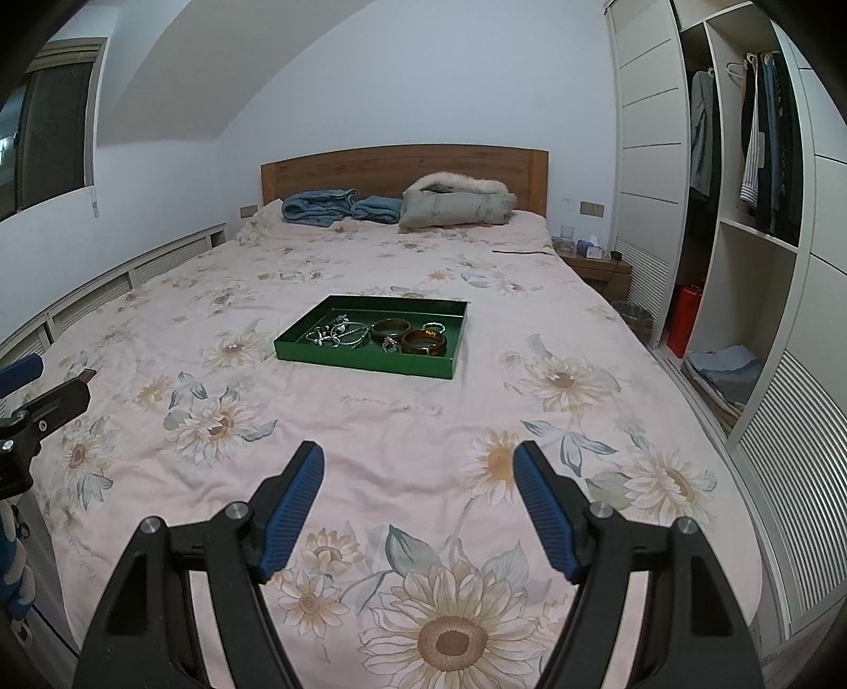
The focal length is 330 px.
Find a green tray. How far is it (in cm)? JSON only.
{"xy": [292, 345], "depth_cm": 49.4}
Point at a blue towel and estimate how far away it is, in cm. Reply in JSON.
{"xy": [318, 209], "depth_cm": 155.5}
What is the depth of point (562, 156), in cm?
153.1
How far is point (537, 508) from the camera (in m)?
0.088
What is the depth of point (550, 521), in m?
0.076
